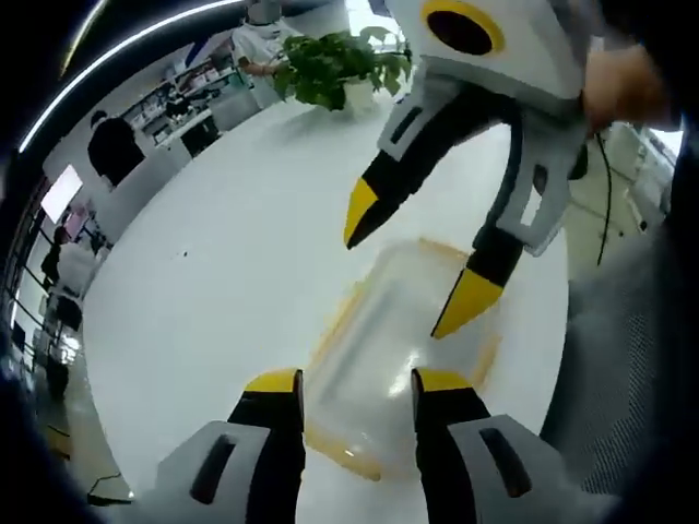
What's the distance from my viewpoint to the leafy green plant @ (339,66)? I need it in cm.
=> 41.4cm
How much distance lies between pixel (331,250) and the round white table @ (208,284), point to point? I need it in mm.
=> 202mm
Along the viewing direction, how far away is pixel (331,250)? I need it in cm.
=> 29.7cm
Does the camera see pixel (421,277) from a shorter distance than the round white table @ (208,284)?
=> Yep
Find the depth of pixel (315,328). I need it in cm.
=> 23.9cm
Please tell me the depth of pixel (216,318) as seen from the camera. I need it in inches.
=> 10.4in
